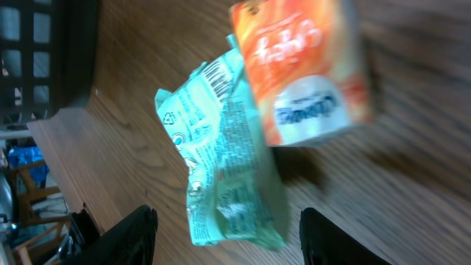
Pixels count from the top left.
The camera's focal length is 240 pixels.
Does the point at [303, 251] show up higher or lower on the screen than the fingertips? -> The point at [303, 251] is lower in the frame.
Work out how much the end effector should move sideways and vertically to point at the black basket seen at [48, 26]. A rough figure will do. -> You'd go 180 millimetres to the left and 68 millimetres up.
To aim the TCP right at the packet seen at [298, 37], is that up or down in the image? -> Should be up.
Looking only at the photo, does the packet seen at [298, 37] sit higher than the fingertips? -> Yep.
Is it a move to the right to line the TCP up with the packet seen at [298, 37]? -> Yep
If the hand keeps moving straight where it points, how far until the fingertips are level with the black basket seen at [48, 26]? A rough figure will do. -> 176 millimetres forward.
